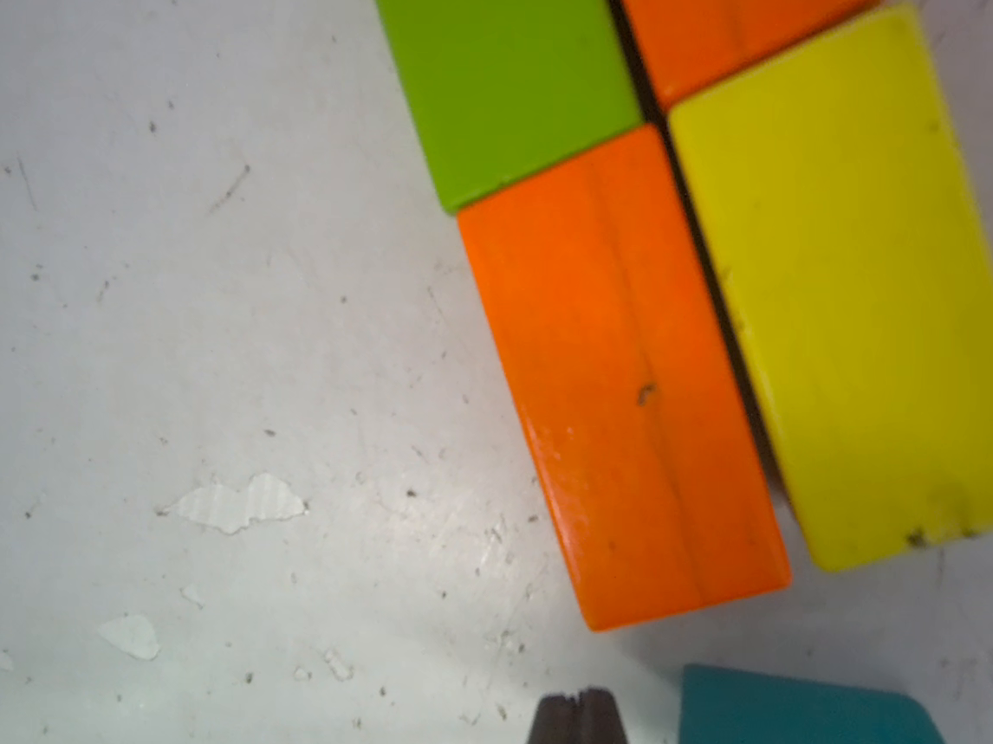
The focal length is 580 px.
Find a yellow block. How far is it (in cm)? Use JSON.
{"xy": [820, 158], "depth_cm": 7.0}
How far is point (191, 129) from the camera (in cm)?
12.3
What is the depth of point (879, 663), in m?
0.105
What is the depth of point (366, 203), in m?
0.116
